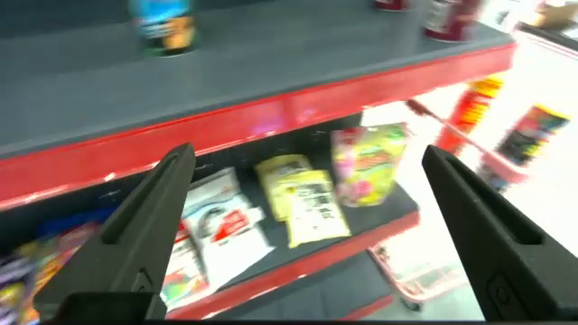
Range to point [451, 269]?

107.1 centimetres

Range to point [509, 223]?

8.7 centimetres

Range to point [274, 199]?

71.7 centimetres

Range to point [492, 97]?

59.3 centimetres

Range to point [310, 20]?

46.7 centimetres

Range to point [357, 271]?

101.5 centimetres

